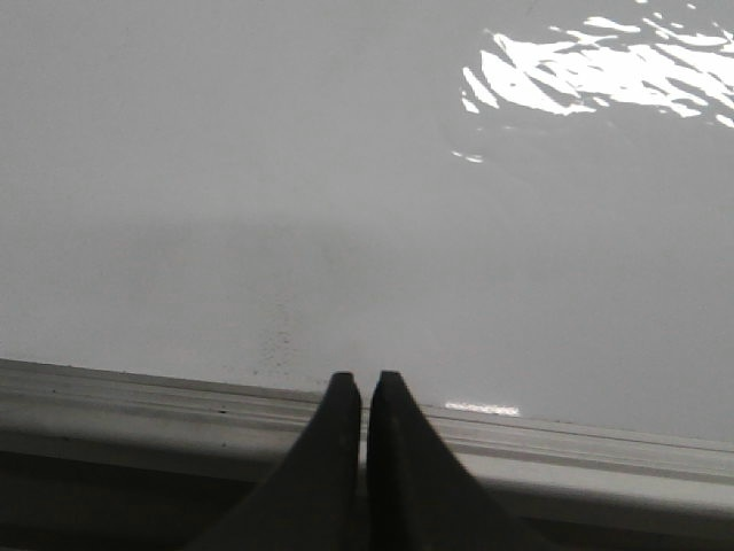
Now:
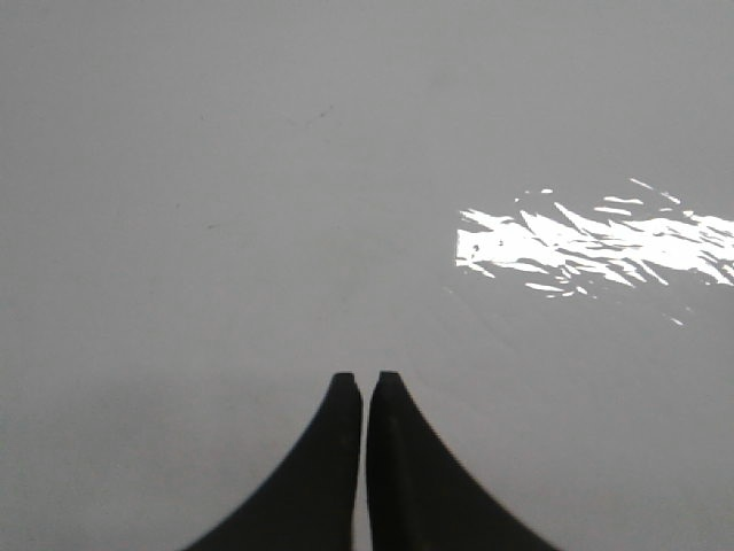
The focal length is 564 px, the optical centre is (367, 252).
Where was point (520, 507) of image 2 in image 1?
[569, 270]
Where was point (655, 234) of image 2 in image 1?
out of view
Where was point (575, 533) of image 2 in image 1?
[631, 295]
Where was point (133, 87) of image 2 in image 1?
out of view
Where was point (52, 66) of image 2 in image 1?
out of view
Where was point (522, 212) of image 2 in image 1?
out of view
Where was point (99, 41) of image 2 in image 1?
out of view
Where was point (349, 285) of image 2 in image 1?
[372, 23]
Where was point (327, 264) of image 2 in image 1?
out of view
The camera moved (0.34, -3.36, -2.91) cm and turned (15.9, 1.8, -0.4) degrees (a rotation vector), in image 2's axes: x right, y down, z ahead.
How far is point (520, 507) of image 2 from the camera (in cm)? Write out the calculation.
Same point in image 1: (569, 270)
Lens distortion: small
Without the rotation = (569, 270) rotated by (-15.9, -1.8, 0.4) degrees = (558, 433)
Disparity in y = 433 - 507 = -74 px
Pixels from centre = 433 - 252 = 181 px
Depth = (focal length * move down - pixels from centre * move ahead) / disparity = (564 * (-3.36) - 181 * (-2.91)) / (-74) = (-1895.04 - (-526.71)) / (-74) = -1368.33 / (-74) = 18.5 cm
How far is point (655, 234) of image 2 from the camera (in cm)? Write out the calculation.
Same point in image 1: out of view, so can't triangulate
Depth by eye ≈ 23.0 cm
